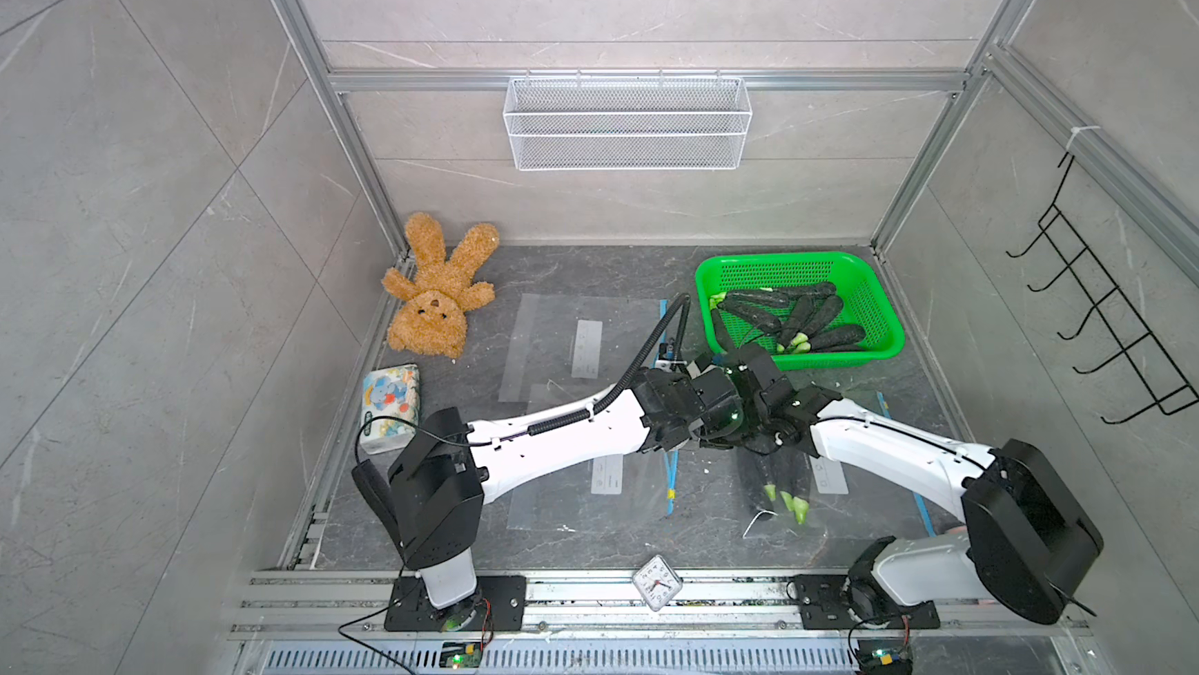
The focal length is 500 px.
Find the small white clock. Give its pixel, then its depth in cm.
(658, 583), 75.4 cm
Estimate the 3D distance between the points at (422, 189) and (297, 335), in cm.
42.8
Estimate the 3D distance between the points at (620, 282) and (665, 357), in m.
0.454
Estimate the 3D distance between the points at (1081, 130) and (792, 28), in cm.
45.1
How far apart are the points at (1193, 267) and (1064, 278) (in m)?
0.195
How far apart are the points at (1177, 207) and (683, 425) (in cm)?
65.2
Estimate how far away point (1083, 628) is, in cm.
74.4
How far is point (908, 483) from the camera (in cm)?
52.0
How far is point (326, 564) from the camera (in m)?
0.791
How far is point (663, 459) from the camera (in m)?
0.784
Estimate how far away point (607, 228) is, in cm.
123.7
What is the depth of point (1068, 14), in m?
0.767
